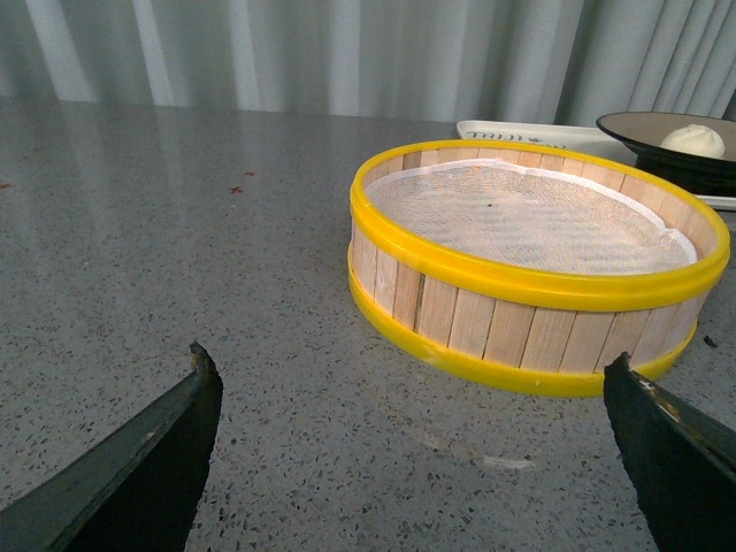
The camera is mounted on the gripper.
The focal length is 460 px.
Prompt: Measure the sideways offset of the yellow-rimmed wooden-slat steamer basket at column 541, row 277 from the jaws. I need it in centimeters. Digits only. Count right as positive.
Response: +6.5

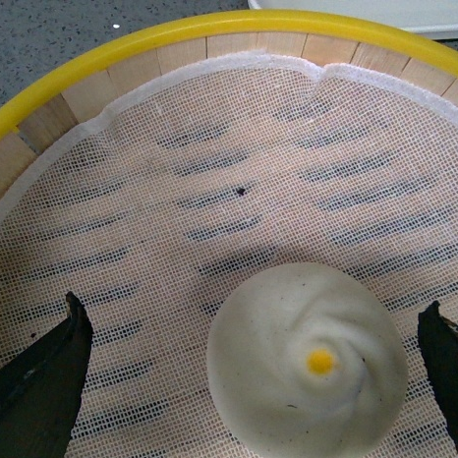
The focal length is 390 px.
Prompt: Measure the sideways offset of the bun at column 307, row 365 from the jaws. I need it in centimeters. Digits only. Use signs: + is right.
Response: +1.3

